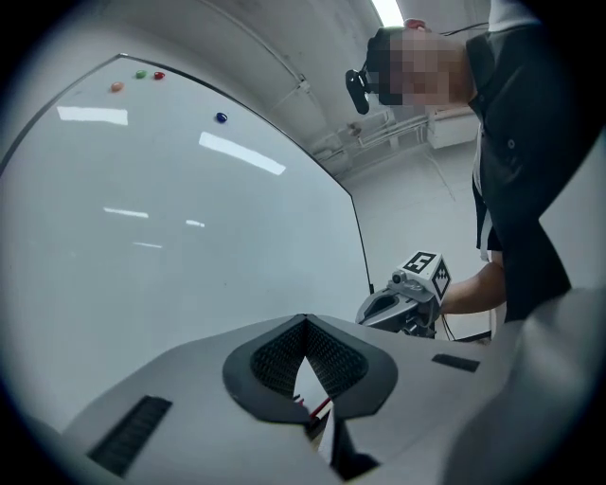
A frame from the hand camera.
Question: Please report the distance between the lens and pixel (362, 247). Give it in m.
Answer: 0.82m.

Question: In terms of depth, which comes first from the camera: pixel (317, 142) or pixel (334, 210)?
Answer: Pixel (334, 210).

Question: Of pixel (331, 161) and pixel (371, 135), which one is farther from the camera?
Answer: Pixel (331, 161).

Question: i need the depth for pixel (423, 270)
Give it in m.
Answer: 0.19m.

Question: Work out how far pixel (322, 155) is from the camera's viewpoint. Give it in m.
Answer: 2.04m.

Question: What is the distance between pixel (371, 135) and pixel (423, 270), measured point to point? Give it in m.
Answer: 2.39m.

